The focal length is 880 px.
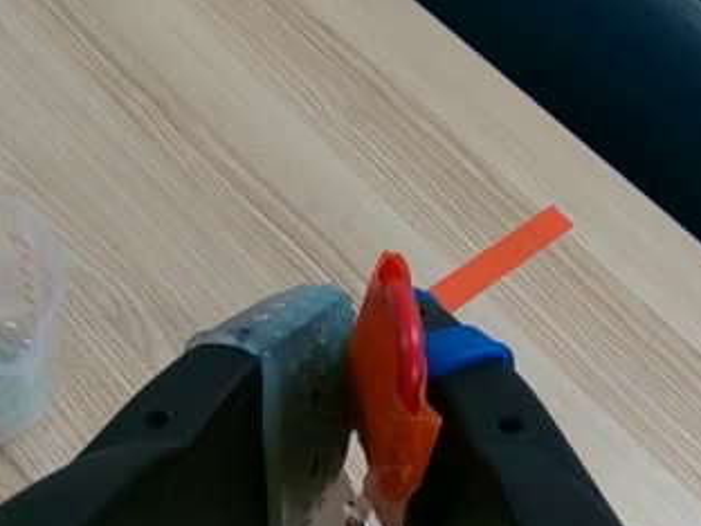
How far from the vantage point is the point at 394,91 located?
586 millimetres

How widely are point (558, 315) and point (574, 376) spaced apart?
4.0 cm

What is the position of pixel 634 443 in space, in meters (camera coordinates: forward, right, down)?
(0.456, 0.152, 0.097)

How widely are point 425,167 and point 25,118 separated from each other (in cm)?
23.5

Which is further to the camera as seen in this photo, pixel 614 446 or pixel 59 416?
pixel 614 446

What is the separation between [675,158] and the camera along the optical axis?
0.58 meters

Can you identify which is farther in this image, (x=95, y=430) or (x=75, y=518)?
(x=95, y=430)

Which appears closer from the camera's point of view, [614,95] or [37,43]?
[37,43]

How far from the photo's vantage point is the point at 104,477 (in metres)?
0.08

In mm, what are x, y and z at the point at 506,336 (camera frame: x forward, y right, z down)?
(484, 87, 41)

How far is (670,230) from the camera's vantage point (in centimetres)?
55.0

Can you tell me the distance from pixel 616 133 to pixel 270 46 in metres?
0.24

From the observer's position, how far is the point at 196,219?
501 mm

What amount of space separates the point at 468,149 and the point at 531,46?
115 mm

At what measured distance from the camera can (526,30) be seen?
2.053 feet

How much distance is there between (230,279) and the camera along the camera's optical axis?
18.93 inches

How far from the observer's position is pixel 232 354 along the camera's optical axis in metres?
0.11
